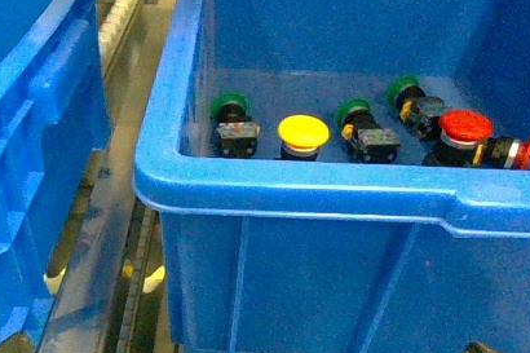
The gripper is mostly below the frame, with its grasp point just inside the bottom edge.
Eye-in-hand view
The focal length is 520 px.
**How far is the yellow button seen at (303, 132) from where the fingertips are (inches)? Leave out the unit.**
14.0

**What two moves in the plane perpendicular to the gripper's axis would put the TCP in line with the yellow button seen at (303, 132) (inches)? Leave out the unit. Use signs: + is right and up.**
[3.3, -2.8]

